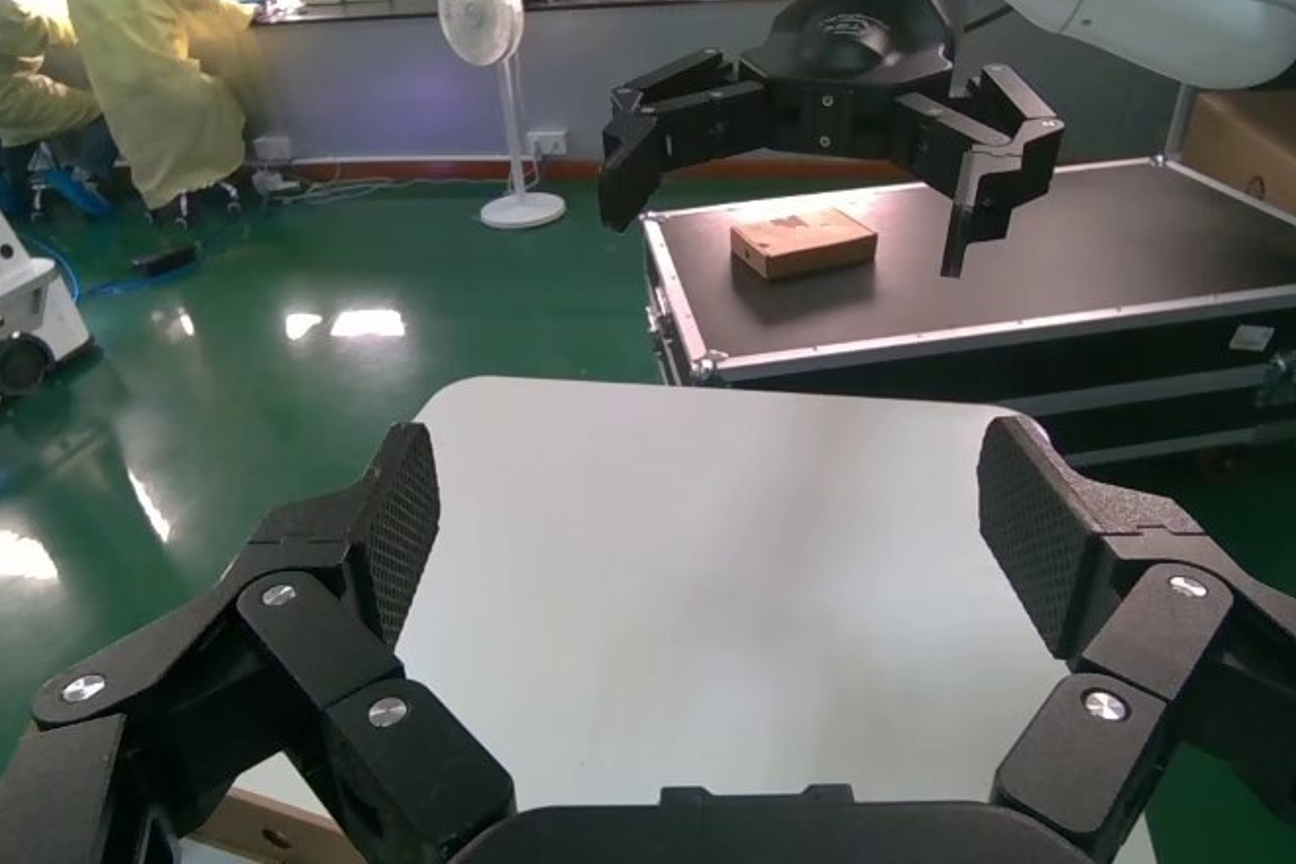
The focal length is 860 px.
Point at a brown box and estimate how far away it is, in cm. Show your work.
Location: (819, 240)
Edges: (736, 256), (875, 231)
Apparent span = sqrt((875 - 736)^2 + (256 - 231)^2) = 141 px
True span ≈ 26.7 cm
Depth = focal length * true span / apparent span = 860 * 26.7 / 141 = 162.9 cm
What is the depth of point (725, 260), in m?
1.60
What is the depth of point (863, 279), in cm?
152.6
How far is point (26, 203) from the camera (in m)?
3.41
